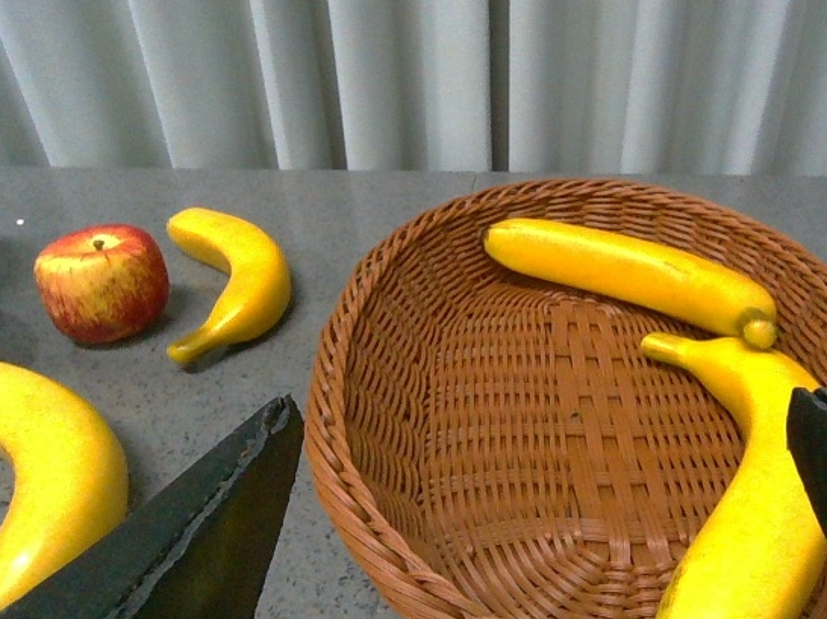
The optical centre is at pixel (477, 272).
Input: Give three numbers, x, y, z, in mm: the position of the curved banana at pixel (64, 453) relative to the camera, with axes x forward, y left, z up.
Output: [255, 176, -77]
Input: Output the position of the red apple relative to the camera: x, y, z in mm, axes x forward, y left, z up.
Output: [357, 224, -2]
